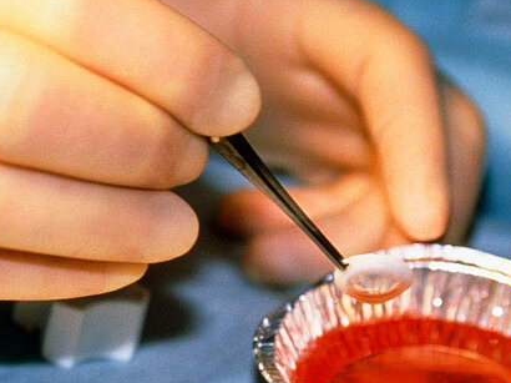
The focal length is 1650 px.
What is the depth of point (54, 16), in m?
0.267
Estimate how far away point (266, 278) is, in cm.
35.7
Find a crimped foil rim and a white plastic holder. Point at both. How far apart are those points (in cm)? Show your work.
Crimped foil rim: pixel (458, 266), depth ≈ 31.9 cm
White plastic holder: pixel (86, 324), depth ≈ 32.0 cm
Offset across the image ≈ 7.3 cm
Depth offset = 32.0 − 31.9 = 0.1 cm
Total distance = √(offset across the image² + depth offset²) = √(7.3² + 0.1²) = 7.3 cm
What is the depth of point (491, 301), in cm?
31.6
